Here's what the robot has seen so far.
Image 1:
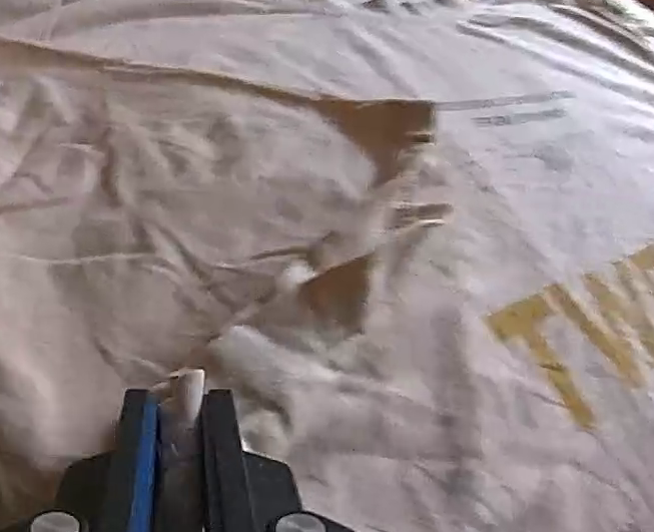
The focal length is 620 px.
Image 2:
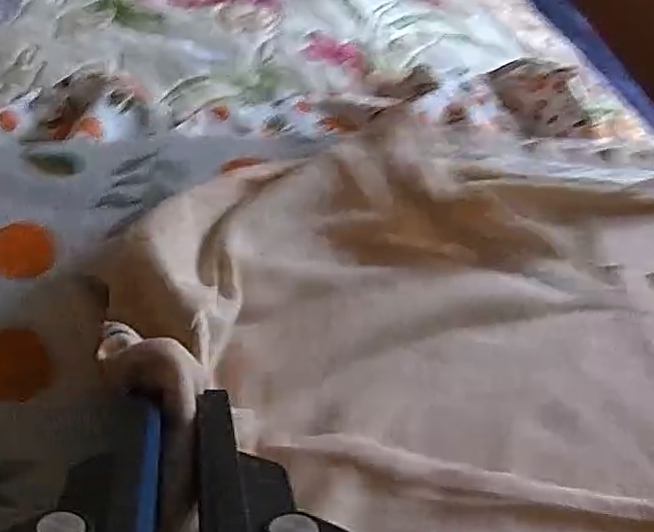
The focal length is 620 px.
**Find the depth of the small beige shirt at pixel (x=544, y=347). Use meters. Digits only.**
0.178

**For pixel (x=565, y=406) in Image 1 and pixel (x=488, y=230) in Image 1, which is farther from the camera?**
pixel (x=488, y=230) in Image 1

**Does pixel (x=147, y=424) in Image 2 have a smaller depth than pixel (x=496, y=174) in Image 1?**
Yes

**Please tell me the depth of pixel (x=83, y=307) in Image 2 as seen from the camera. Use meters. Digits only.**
0.146

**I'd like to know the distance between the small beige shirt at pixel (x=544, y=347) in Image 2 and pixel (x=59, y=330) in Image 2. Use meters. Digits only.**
0.136

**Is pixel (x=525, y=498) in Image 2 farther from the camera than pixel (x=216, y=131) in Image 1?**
No

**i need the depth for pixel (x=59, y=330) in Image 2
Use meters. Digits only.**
0.140

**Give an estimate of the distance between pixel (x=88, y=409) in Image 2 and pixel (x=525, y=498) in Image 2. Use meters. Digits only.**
0.107

